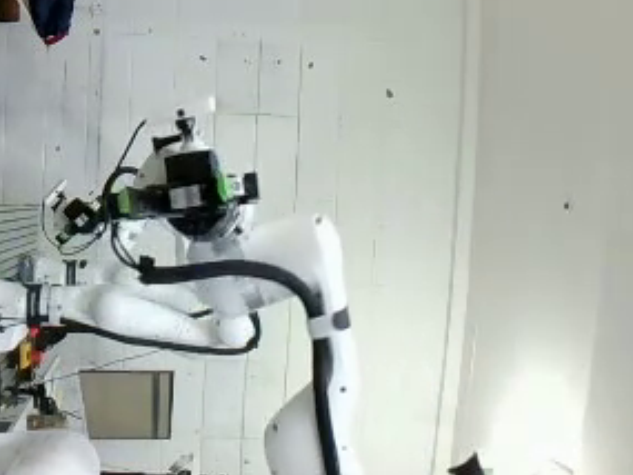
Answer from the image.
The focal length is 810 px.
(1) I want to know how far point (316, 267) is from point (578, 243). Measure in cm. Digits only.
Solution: 212.9
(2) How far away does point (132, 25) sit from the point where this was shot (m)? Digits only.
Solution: 3.573
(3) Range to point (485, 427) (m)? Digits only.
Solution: 3.444
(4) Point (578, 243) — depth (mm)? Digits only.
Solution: 2807
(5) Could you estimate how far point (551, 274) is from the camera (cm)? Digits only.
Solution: 298.9
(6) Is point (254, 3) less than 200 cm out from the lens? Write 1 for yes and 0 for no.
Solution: 0
